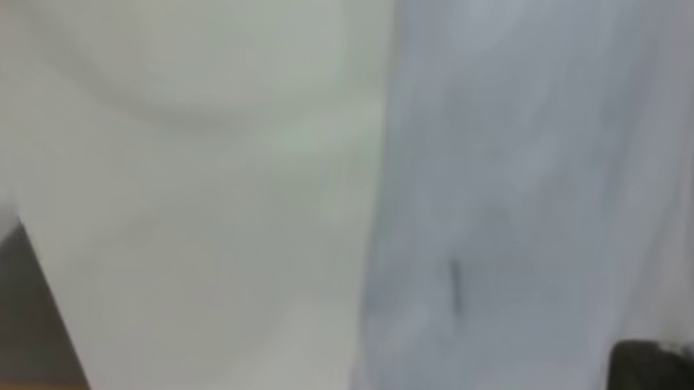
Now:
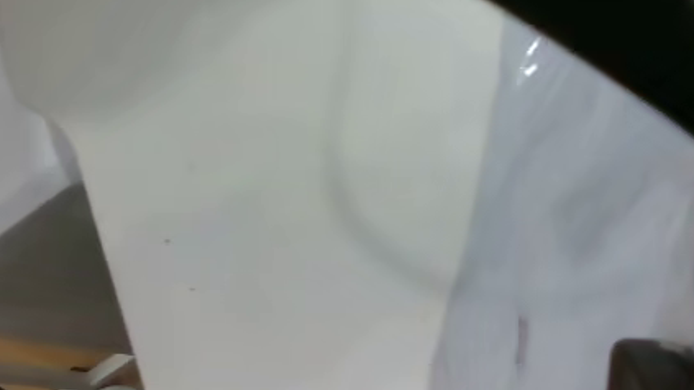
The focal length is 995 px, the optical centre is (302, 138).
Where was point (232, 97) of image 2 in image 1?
[152, 87]
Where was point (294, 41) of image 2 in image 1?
[208, 22]
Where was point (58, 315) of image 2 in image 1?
[39, 353]
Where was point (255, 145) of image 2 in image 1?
[179, 131]
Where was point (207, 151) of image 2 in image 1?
[133, 144]
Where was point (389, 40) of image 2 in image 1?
[300, 6]
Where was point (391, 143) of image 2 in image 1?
[312, 109]
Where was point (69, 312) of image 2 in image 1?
[50, 348]
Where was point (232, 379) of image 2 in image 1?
[179, 371]
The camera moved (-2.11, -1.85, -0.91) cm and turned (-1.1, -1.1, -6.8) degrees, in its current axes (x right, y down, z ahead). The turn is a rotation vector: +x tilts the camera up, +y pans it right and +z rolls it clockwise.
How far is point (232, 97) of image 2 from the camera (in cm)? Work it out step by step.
Match in image 1: (152, 87)
Lens distortion: small
Corrected for the turn = (152, 87) rotated by (1.1, 1.1, 6.8) degrees = (179, 52)
Shift in x = 179 - 232 = -53 px
Pixels from centre = 179 - 302 = -123 px
Depth = (focal length * move right - pixels from centre * move ahead) / shift = (995 * (-2.11) - (-123) * (-0.91)) / (-53) = (-2099.45 - 111.93) / (-53) = -2211.38 / (-53) = 41.7 cm
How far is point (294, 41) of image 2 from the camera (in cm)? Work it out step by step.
Match in image 1: (208, 22)
Lens distortion: small
Corrected for the turn = (208, 22) rotated by (1.1, 1.1, 6.8) degrees = (243, -6)
Shift in x = 243 - 294 = -51 px
Pixels from centre = 243 - 302 = -59 px
Depth = (focal length * move right - pixels from centre * move ahead) / shift = (995 * (-2.11) - (-59) * (-0.91)) / (-51) = (-2099.45 - 53.69) / (-51) = -2153.14 / (-51) = 42.2 cm
